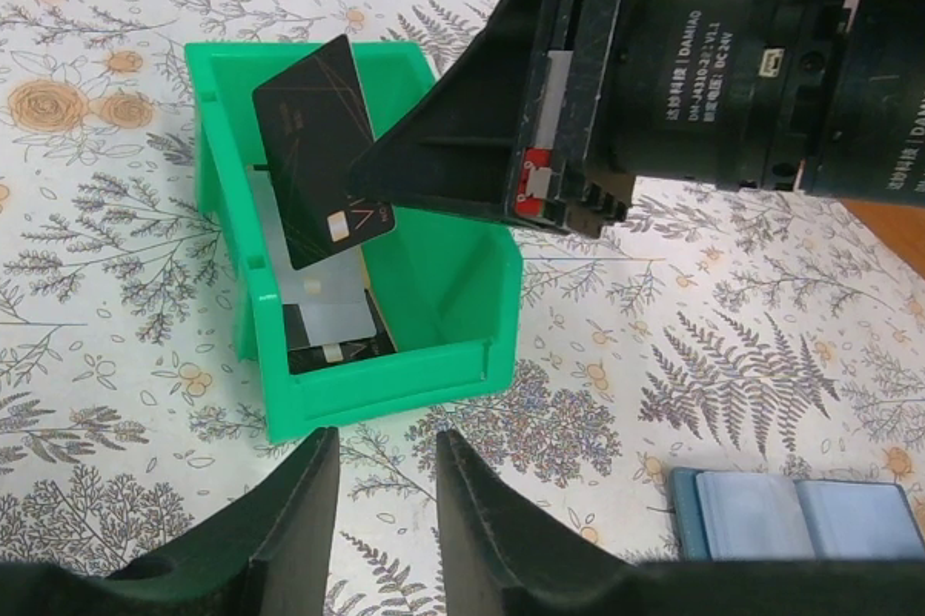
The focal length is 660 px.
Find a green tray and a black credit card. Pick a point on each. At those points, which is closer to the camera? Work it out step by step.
Green tray: pixel (446, 260), depth ≈ 33.5 cm
Black credit card: pixel (311, 108), depth ≈ 27.6 cm
Compare the depths: 27.6 < 33.5
Closer to the camera: black credit card
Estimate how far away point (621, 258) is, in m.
0.42
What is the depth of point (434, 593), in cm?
29.5
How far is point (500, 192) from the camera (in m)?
0.23
